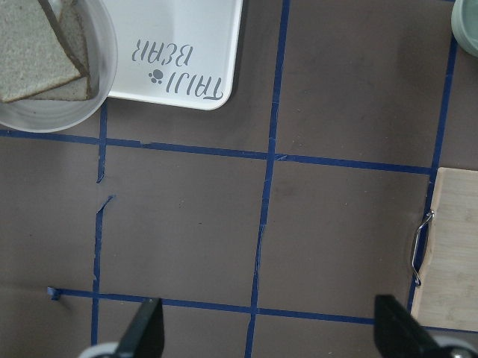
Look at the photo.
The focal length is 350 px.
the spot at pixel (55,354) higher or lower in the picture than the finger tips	Lower.
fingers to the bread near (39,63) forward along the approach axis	21.4 centimeters.
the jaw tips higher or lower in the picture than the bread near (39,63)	Lower.
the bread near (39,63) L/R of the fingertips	Left.
